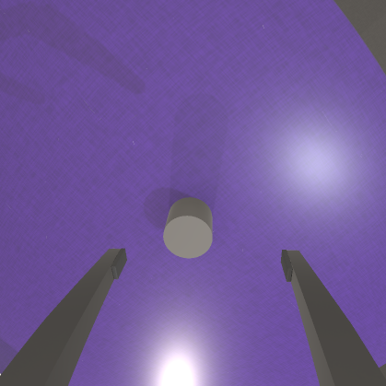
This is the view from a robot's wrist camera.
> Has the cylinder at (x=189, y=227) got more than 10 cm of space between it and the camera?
yes
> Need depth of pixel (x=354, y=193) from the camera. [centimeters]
31.5 cm
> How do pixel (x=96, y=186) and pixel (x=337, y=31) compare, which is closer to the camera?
pixel (x=337, y=31)
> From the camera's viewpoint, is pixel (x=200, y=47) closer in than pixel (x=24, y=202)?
yes
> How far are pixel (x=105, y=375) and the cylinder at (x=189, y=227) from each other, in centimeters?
35.8 cm
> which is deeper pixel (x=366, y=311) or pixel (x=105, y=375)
pixel (x=105, y=375)
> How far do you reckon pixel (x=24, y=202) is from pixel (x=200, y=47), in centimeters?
26.4 cm
